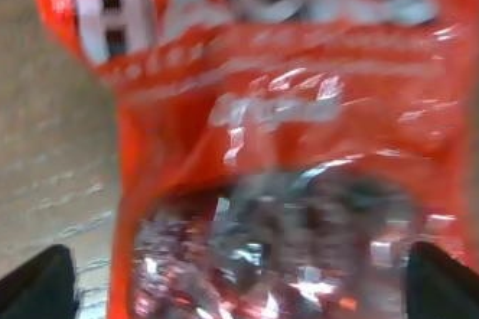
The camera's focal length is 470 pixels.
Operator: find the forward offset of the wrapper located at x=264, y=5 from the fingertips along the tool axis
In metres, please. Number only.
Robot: 0.029
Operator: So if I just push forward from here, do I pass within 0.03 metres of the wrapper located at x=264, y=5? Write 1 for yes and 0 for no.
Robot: 0
